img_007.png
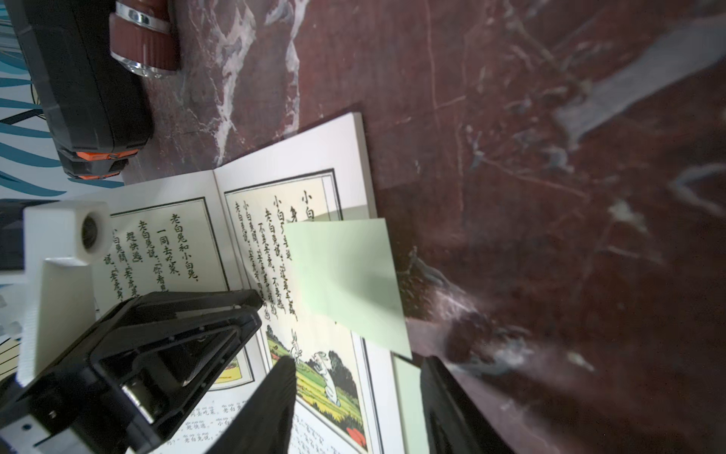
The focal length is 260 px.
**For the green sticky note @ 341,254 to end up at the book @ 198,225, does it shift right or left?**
left

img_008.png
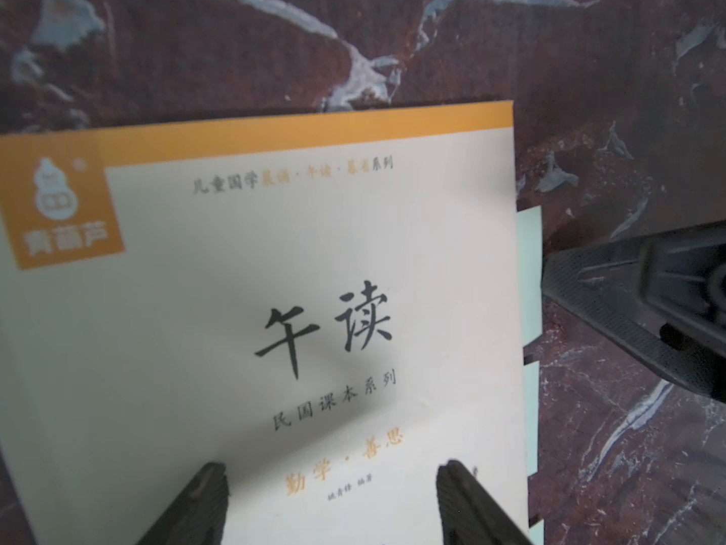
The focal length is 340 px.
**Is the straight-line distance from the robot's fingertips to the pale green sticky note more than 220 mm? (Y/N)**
N

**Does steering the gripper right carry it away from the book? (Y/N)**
Y

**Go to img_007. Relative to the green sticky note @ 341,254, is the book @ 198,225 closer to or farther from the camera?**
farther

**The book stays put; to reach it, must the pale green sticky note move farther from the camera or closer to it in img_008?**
closer

